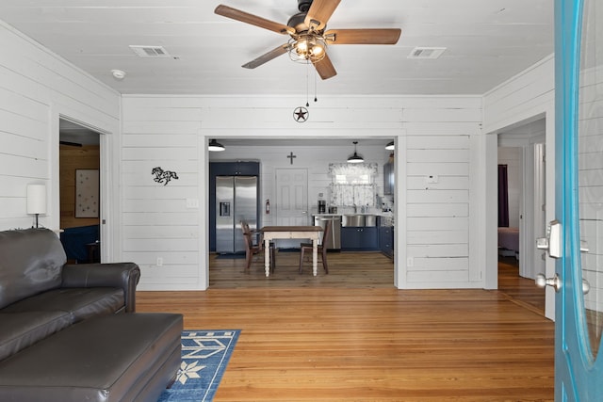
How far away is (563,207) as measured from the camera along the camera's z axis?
2.84ft

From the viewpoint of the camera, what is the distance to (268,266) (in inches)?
200

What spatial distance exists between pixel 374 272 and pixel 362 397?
3.48 m

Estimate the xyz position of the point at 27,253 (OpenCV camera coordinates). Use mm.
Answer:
(-1954, 377, 2346)

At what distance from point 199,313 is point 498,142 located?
525cm

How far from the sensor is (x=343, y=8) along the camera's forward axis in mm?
2447

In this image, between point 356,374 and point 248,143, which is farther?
point 248,143

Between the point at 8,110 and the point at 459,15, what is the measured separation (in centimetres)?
365

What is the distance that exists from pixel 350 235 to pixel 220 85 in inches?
184

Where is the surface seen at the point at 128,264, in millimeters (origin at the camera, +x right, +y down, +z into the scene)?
(-1423, 520, 2705)

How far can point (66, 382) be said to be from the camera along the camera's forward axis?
1.28 m

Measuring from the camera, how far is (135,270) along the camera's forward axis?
268 centimetres

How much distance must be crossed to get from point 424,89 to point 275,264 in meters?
3.76

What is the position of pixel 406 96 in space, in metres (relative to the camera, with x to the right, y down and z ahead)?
(1.39, -1.39, 4.36)

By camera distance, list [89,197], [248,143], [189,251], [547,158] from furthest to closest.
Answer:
[248,143] > [89,197] > [189,251] > [547,158]

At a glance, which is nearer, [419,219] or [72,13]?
[72,13]

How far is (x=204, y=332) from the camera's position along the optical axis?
9.67ft

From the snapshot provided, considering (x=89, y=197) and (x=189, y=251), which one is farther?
(x=89, y=197)

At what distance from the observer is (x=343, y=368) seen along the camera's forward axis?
232 cm

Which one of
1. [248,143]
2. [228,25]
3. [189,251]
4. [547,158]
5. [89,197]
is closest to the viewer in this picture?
[228,25]

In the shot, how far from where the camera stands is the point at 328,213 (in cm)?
786

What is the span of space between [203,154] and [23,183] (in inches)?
76.8

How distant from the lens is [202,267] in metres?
4.35
